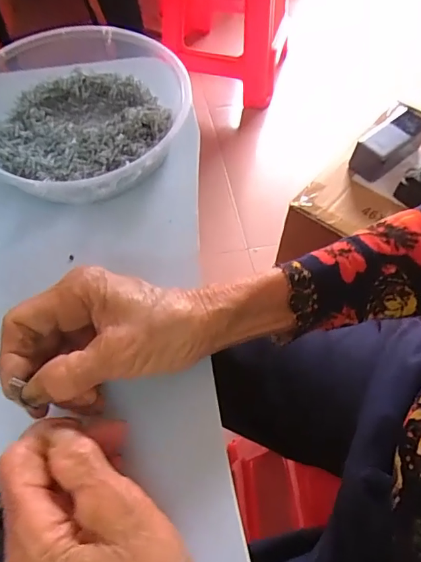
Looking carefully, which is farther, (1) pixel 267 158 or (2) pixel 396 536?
(1) pixel 267 158

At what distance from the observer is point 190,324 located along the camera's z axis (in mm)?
240

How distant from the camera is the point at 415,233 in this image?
0.978 ft

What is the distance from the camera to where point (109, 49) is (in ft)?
1.41

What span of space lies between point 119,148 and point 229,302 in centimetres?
19.2

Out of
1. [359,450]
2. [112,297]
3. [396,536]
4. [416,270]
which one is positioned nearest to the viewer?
[112,297]

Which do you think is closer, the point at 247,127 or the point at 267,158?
the point at 247,127

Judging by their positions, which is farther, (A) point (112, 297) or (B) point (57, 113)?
(B) point (57, 113)

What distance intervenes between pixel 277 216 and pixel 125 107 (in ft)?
4.51

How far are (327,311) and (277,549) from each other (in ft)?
0.84

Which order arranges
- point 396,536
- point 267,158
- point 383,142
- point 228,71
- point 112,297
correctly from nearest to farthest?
point 112,297 → point 396,536 → point 383,142 → point 228,71 → point 267,158

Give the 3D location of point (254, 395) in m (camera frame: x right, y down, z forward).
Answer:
(0.047, 0.124, 0.472)

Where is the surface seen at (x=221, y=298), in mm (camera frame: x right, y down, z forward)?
(6, 10, 258)

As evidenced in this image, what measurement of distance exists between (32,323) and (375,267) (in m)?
0.21

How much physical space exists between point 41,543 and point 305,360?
0.35 m

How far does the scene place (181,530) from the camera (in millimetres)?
248

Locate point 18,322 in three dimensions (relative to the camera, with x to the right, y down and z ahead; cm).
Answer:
(-10.3, 2.2, 23.2)

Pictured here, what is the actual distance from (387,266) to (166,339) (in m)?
0.16

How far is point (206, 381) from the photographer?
0.944ft

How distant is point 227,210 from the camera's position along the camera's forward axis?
1300 mm

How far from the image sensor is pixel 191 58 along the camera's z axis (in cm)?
141.8

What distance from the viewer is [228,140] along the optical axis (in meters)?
1.58

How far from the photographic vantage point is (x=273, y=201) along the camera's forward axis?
182.0cm
